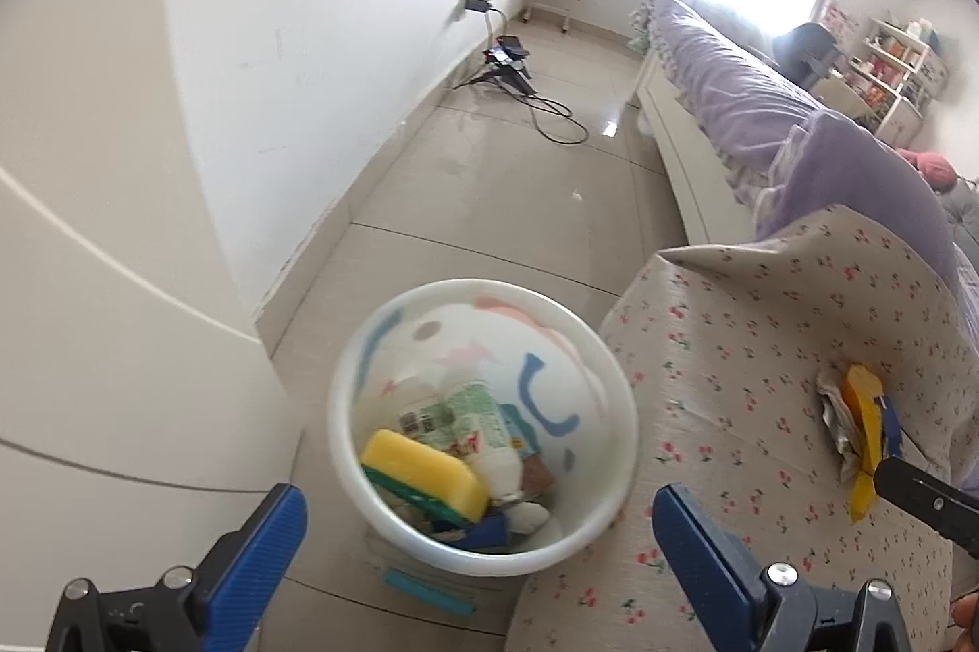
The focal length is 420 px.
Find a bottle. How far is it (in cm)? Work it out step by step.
Position in the image: (482, 436)
Endpoints: (458, 446), (506, 426)
Size in the image = √((506 − 458)² + (446 − 426)²) = 52 px
Actual size ≈ 3.8 cm
Distance from the camera = focal length × actual size ÷ size in the image = 420 × 3.8 ÷ 52 = 30.7 cm
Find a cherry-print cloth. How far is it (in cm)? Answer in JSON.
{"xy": [722, 339], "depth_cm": 28.7}
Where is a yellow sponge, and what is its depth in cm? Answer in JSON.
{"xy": [422, 476], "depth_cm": 22.0}
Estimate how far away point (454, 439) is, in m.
0.31
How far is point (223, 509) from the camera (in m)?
0.29
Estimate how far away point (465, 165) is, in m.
0.88
